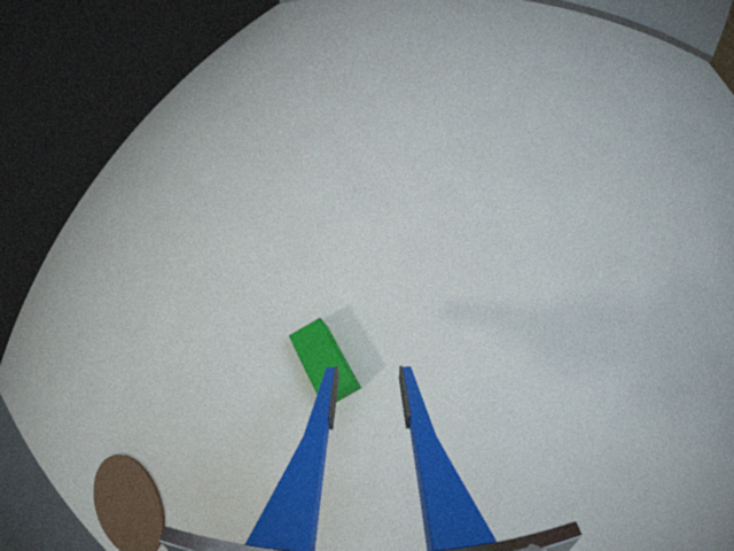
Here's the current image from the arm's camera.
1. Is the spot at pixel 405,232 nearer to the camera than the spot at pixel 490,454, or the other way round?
the spot at pixel 490,454
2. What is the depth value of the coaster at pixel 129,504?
18.5 cm
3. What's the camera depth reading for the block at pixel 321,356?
20.7 cm
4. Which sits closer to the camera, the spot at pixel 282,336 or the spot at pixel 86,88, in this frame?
the spot at pixel 282,336
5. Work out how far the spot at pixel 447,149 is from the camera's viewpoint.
30.4 cm
